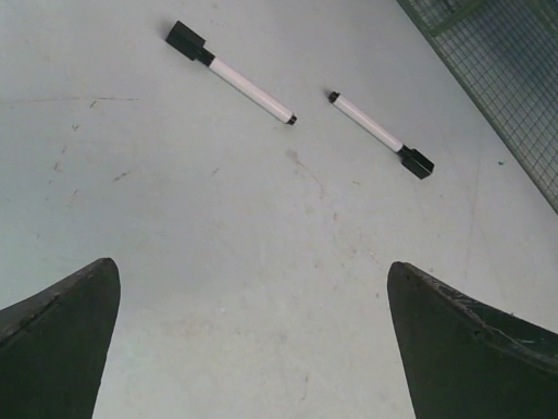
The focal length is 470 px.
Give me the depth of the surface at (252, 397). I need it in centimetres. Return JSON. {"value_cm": 26.4}
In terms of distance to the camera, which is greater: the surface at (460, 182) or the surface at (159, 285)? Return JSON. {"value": "surface at (460, 182)"}
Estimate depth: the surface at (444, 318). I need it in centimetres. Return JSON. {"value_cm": 10.6}
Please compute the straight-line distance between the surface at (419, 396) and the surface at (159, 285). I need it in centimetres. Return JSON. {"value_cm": 17.0}
